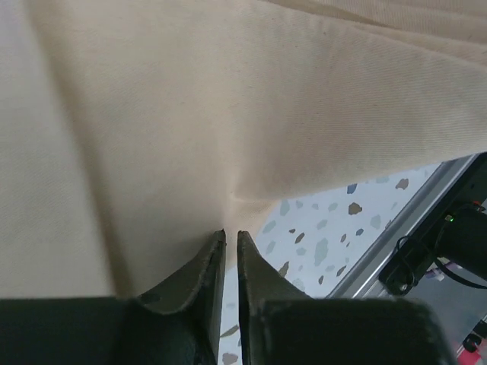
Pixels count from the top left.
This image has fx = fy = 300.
Q1. How much distance separates the camera from the tan cloth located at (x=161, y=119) (inches)? Answer in JSON.
A1. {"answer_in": 5.5}

Q2. How far left/right must the TCP travel to sit in line with the tan cloth (inches)? Answer in JSON. Use signs: + is left.
A2. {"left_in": 1.3}

